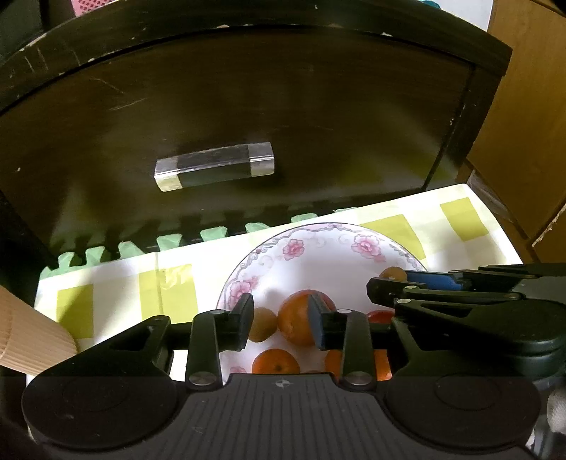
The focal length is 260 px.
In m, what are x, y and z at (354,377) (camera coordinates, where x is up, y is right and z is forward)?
(-0.036, 0.019, 0.061)

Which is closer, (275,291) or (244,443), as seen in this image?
(244,443)

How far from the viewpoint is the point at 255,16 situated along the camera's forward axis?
111mm

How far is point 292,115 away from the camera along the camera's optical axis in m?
0.18

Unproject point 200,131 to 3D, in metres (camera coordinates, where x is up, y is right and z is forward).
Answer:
(0.077, -0.058, 0.172)

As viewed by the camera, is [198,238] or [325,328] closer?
[325,328]

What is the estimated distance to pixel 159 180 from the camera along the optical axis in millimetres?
175

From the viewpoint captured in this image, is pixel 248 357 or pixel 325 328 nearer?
pixel 325 328

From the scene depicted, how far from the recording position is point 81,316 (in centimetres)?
19.6

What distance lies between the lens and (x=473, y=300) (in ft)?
0.31

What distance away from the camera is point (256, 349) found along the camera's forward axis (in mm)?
188

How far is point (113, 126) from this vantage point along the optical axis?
0.482ft

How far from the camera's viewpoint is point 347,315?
10.3 cm

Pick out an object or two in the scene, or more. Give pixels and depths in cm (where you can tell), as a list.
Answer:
- small brown-green fruit [264,324]: 19.4 cm
- plate [318,248]: 22.6 cm
- ribbed pink cup [28,340]
- small orange fruit [276,361]: 16.3 cm
- small brown fruit [393,273]: 18.3 cm
- big orange-red fruit [297,322]: 17.9 cm

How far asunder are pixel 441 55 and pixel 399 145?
97 millimetres

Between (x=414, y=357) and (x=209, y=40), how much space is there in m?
0.18

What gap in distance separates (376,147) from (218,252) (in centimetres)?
17.3

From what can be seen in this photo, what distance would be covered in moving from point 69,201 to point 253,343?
207mm
